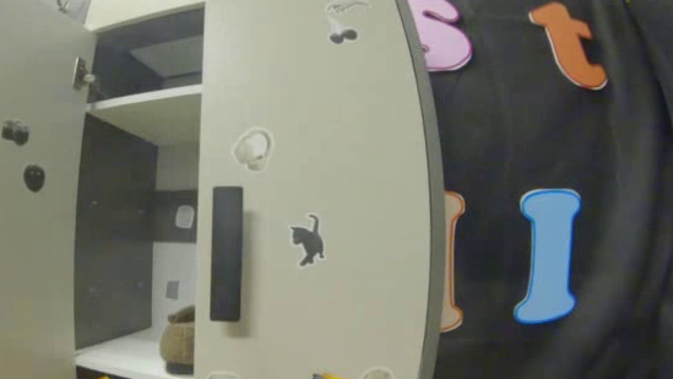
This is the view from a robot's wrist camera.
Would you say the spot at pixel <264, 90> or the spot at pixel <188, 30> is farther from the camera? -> spot at pixel <188, 30>
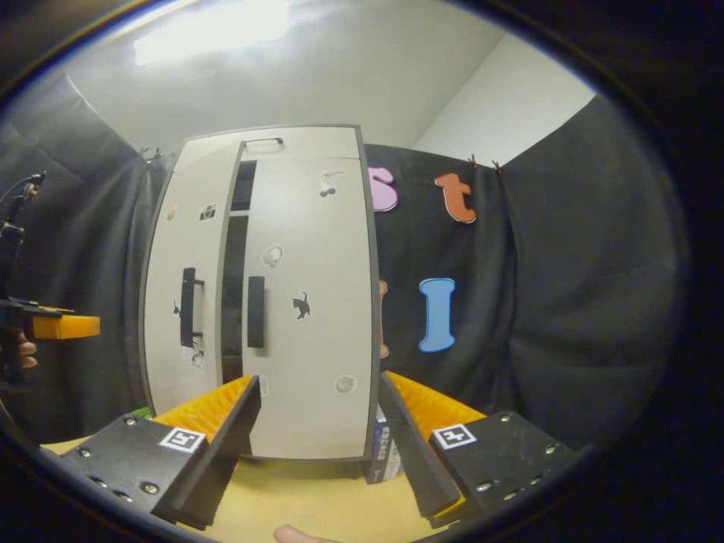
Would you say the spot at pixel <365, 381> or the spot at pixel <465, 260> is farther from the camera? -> spot at pixel <465, 260>
